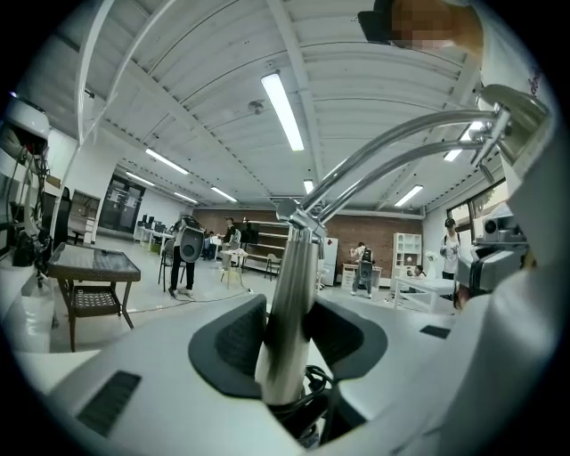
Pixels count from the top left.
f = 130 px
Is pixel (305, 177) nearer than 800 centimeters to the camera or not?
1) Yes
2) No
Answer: 1
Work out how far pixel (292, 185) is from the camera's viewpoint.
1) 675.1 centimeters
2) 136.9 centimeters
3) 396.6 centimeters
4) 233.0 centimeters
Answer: 3
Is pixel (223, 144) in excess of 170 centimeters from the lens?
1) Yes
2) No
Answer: 1
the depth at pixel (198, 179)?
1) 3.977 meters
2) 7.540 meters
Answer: 1
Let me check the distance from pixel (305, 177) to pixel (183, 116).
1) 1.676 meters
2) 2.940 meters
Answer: 2
